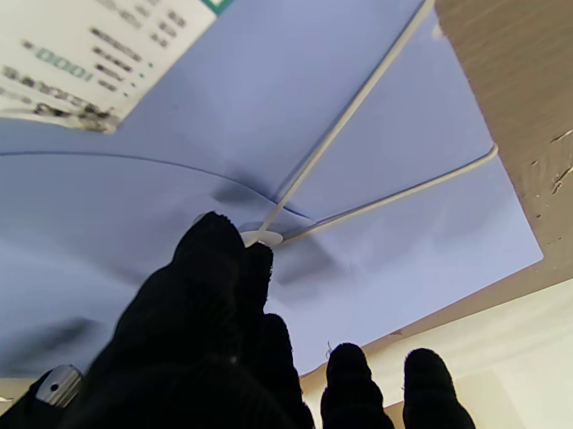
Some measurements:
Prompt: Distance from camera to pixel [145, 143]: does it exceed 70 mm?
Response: Yes.

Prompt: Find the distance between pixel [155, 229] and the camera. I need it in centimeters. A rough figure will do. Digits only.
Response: 13

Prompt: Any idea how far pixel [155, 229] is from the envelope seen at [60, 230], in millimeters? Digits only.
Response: 30

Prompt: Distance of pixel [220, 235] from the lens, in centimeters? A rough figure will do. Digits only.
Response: 10

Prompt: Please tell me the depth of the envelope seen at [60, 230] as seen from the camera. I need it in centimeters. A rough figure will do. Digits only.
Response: 11

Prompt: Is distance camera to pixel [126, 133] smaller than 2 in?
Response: No.

